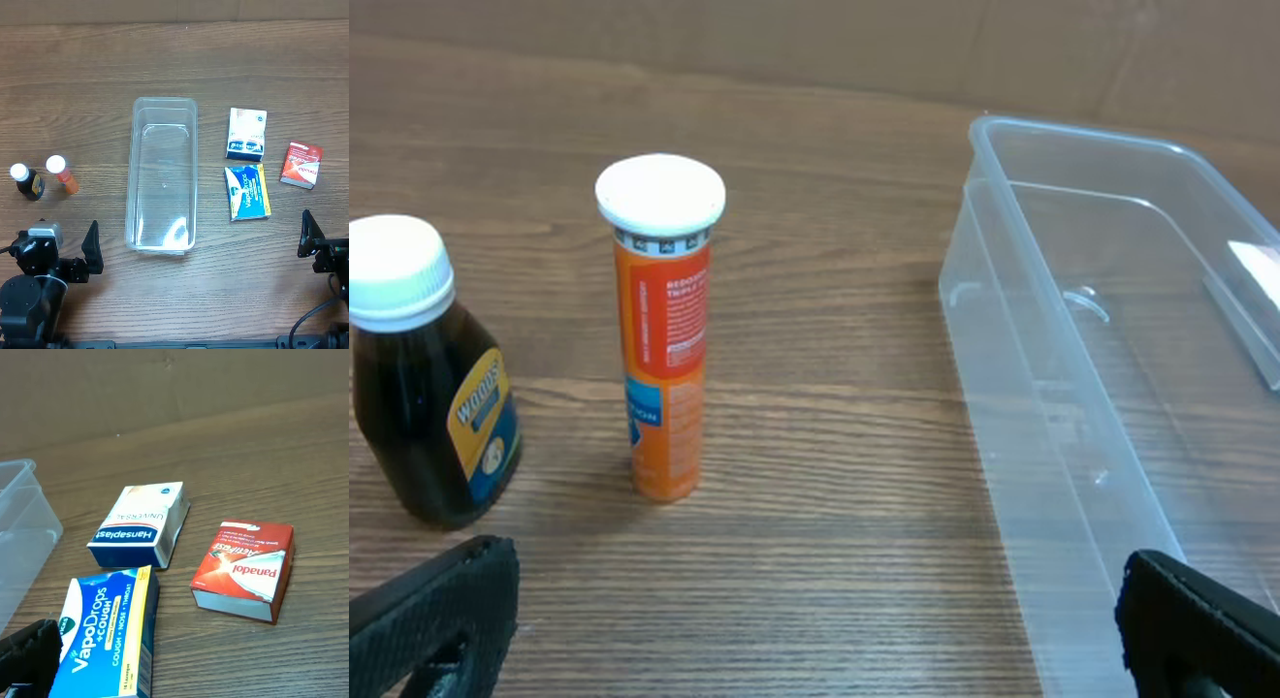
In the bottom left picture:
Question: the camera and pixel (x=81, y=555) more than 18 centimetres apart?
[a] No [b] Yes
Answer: [b] Yes

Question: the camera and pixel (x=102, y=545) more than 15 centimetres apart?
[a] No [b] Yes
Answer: [b] Yes

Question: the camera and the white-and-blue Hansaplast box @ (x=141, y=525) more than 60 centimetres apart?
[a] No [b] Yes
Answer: [a] No

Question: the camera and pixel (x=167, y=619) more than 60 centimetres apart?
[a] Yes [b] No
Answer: [b] No

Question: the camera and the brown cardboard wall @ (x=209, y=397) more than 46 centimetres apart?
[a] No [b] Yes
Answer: [b] Yes

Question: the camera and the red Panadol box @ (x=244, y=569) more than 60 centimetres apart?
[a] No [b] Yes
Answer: [a] No

